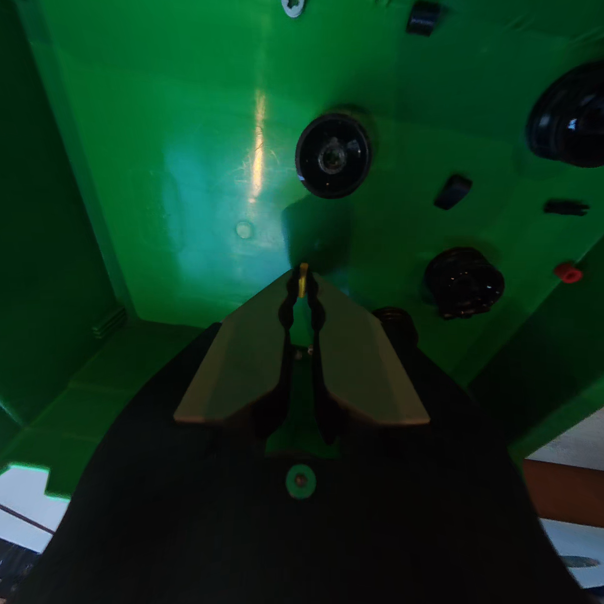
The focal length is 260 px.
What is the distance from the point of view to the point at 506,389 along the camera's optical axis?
16.7 cm

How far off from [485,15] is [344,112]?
0.051m

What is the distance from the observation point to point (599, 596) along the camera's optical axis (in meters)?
1.080

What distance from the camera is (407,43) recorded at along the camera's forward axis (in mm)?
92

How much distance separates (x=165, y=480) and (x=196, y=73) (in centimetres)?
13.6

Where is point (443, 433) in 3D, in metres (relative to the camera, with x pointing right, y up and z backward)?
(0.033, -0.031, -0.062)

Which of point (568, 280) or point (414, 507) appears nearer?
point (414, 507)

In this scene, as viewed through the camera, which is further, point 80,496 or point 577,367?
point 577,367

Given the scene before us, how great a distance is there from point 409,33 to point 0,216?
0.171 meters

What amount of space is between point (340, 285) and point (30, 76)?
164 mm

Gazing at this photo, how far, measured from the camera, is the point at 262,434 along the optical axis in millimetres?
74

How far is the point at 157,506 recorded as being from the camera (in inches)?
1.86

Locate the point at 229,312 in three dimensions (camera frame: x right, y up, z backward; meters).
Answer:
(-0.049, -0.007, -0.179)

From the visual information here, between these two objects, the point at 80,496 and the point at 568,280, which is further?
the point at 568,280

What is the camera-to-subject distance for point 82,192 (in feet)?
0.450

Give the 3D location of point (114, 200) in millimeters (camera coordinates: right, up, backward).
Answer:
(-98, 54, -138)

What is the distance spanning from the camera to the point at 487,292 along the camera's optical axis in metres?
0.133

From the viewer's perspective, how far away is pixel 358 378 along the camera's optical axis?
75 mm

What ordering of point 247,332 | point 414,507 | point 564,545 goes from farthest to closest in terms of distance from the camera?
point 564,545
point 247,332
point 414,507

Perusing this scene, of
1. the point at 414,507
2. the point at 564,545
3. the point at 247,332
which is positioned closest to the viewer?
the point at 414,507

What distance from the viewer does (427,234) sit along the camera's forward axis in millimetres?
133

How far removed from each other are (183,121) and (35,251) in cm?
9.2

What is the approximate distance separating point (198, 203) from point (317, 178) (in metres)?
0.065
